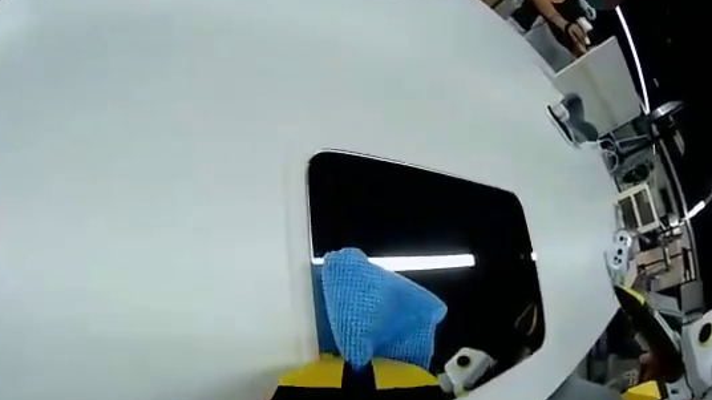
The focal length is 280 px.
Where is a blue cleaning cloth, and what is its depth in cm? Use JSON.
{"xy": [372, 311], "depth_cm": 11.9}
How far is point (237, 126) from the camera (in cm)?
14.6
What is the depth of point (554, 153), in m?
0.411
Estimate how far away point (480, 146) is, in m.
0.259
